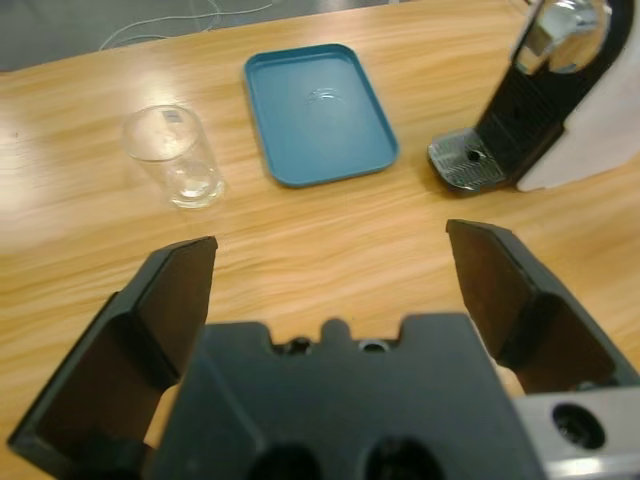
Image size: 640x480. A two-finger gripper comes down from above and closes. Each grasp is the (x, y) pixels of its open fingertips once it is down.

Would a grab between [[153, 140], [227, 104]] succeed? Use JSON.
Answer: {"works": false, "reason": "finger_hits_object"}

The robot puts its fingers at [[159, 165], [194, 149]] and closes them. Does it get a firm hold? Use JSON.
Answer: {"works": false, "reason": "too_narrow"}

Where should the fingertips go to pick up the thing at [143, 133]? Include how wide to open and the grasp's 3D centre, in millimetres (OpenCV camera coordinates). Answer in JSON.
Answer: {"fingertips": [[135, 176], [216, 139]], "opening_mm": 90, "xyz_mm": [-158, -107, 312]}

